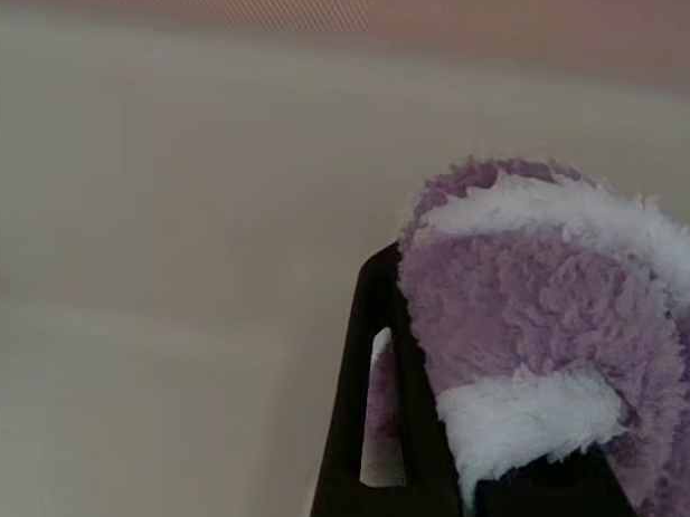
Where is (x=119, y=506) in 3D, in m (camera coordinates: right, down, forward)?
(-0.080, 0.088, 0.255)

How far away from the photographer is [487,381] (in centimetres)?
8.6

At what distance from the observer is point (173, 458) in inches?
10.28

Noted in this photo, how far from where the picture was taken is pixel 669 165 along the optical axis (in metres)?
0.250

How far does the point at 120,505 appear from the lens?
256 mm

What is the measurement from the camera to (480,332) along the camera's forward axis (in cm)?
9.1

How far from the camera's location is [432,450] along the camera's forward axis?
0.084m

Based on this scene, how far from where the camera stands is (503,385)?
85 millimetres

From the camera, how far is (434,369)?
0.091 metres

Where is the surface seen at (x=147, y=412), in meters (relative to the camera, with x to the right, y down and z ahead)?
(-0.075, 0.059, 0.276)

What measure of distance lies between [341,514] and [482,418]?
2.0cm

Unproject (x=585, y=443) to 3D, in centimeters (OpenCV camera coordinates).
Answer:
(2.9, 2.2, 8.5)

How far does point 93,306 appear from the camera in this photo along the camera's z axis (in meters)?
0.307
